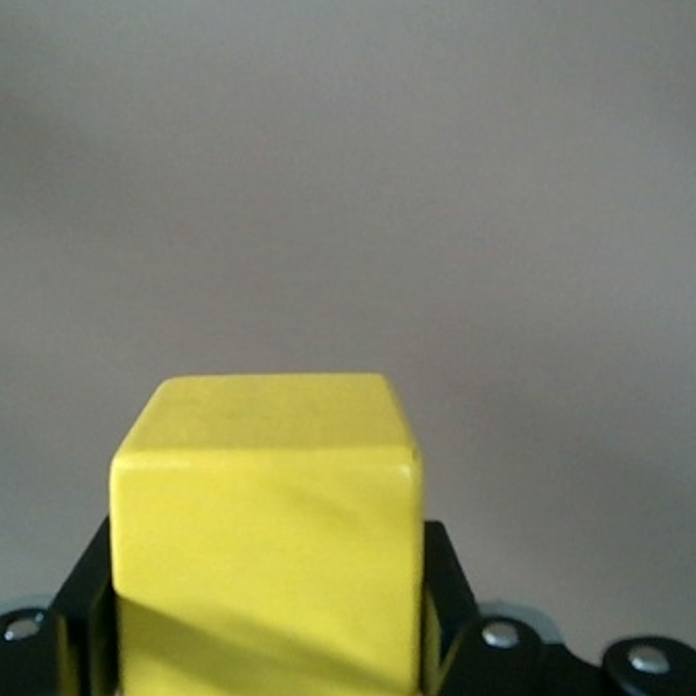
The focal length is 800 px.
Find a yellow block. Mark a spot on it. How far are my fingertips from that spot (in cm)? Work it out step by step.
Where the fingertips would meet: pixel (281, 562), depth ≈ 16.4 cm
Yellow block: pixel (262, 489), depth ≈ 12.6 cm
Ahead = object depth - fingertip depth = 12.6 - 16.4 = -3.8 cm
Right of the fingertips ≈ -0.1 cm
Down from the fingertips ≈ -2.5 cm
Distance = sqrt(ahead^2 + right^2 + down^2) = sqrt((-3.8)^2 + (-0.1)^2 + (-2.5)^2) = 4.5 cm
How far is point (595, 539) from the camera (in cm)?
49.5
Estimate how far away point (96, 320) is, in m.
0.521
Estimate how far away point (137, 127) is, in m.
0.488
